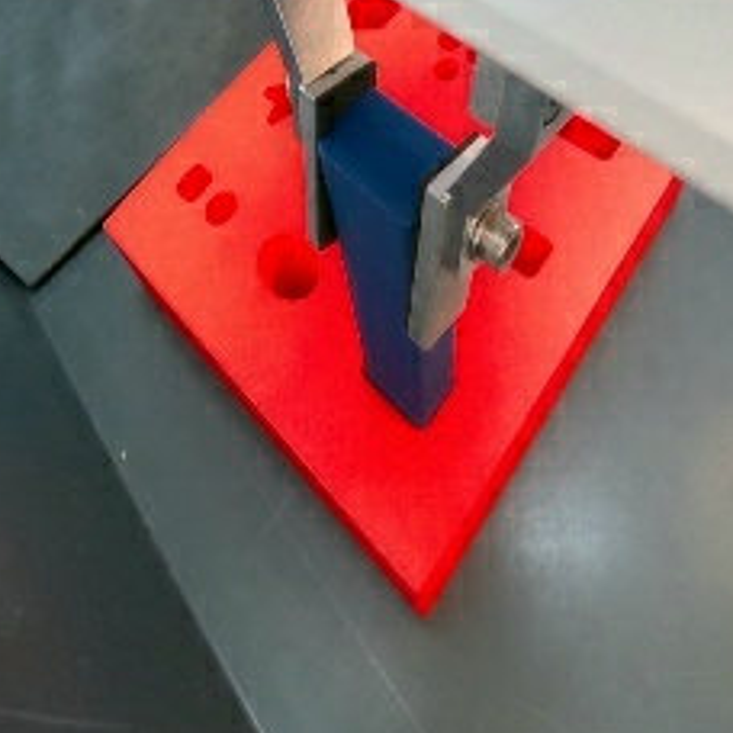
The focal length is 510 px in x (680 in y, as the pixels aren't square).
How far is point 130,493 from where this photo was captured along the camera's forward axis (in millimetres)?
266

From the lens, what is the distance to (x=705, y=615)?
20.8cm

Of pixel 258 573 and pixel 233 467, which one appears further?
pixel 233 467

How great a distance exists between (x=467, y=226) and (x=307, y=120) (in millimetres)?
49

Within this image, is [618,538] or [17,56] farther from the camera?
[17,56]

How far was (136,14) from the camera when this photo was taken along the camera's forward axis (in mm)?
339

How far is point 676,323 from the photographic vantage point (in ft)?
0.841

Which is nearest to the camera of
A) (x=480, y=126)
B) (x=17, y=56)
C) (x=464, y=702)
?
(x=464, y=702)

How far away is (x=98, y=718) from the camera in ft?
0.536

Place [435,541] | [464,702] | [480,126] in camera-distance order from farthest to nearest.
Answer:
1. [480,126]
2. [464,702]
3. [435,541]

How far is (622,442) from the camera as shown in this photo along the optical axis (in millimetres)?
239

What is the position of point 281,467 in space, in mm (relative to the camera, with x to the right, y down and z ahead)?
(-44, 39, 259)

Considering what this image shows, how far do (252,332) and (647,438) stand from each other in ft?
0.616

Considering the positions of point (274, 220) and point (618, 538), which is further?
point (274, 220)

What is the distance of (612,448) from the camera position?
23.8cm

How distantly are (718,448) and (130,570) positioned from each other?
272 mm

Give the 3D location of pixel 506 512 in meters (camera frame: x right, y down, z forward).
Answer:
(0.065, 0.051, 0.235)

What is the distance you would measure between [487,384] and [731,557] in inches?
4.66

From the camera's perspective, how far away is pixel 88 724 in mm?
159

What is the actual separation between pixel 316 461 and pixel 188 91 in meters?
0.259

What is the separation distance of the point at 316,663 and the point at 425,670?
0.158 ft

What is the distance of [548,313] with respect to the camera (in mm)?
214

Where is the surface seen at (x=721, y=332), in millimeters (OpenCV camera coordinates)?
(175, -13, 252)
